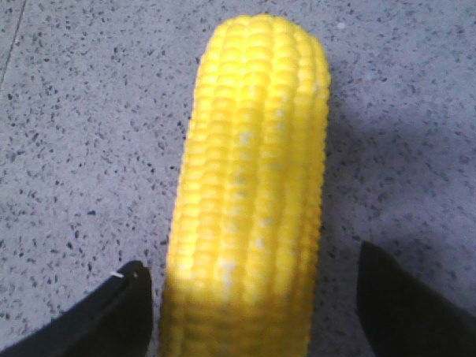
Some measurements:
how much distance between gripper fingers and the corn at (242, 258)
1.5 centimeters
